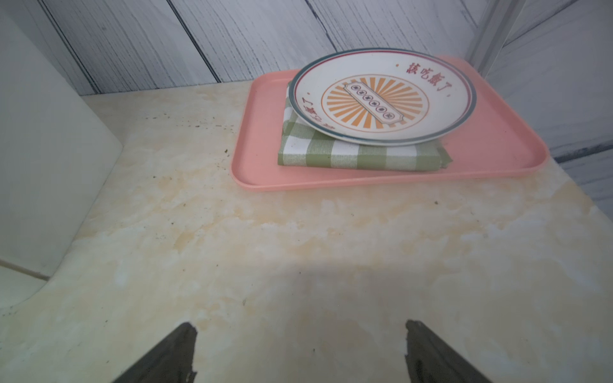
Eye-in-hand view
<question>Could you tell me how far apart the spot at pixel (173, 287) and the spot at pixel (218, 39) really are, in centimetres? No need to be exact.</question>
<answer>35</answer>
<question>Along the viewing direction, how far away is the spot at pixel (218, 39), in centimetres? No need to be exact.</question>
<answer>35</answer>
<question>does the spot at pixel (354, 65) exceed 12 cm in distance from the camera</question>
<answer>Yes.</answer>
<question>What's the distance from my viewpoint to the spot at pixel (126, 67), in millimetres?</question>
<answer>389</answer>
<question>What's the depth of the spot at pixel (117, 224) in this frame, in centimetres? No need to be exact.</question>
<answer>21</answer>
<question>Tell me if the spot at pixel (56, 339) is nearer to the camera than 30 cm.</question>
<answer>Yes.</answer>
